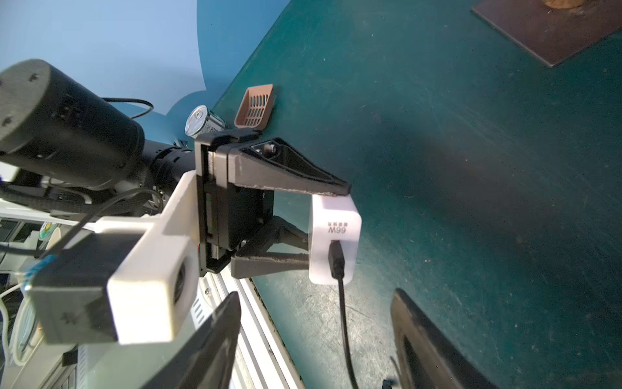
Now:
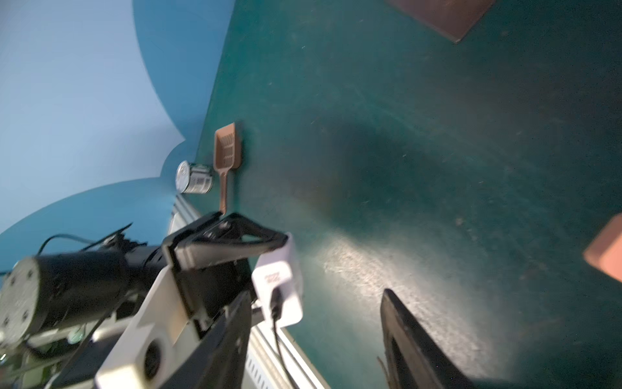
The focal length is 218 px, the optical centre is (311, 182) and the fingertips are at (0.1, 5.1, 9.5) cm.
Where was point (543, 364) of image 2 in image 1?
out of view
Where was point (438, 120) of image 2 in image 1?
[514, 134]
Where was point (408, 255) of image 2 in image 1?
[448, 263]
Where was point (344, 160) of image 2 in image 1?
[392, 150]
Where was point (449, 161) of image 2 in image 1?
[519, 177]
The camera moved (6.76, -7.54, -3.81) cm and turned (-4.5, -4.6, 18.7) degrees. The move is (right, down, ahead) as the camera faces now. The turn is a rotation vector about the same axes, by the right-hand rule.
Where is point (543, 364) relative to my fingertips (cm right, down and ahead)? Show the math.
Same point in image 1: out of view, so can't triangulate
Depth by eye ≈ 19.6 cm
Right of the camera ≈ 20.8 cm
Down from the camera ≈ 15.3 cm
From the fingertips = (right, down, depth) - fingertips = (20.8, 15.3, 19.6) - (0.1, 5.1, 9.5) = (20.7, 10.2, 10.1) cm
Between the fingers? no
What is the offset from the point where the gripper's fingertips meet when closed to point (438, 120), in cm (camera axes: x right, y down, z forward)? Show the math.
Same point in image 1: (514, 134)
Lens distortion: small
With the camera's turn undone = (514, 134) rotated by (4.5, 4.6, -18.7) degrees = (524, 38)
Shift in x = 524 - 438 = 86 px
Pixels from centre = 524 - 311 = 213 px
Depth = (focal length · move right - pixels from centre · move ahead) / shift = (218 · 6.76 - 213 · (-3.81)) / 86 = (1473.68 - (-811.53)) / 86 = 2285.21 / 86 = 26.6 cm
Right of the camera ≈ 15.6 cm
Down from the camera ≈ -7.0 cm
From the fingertips = (right, down, depth) - fingertips = (15.6, -7.0, 26.6) - (0.1, 5.1, 9.5) = (15.5, -12.1, 17.1) cm
Between the fingers? no
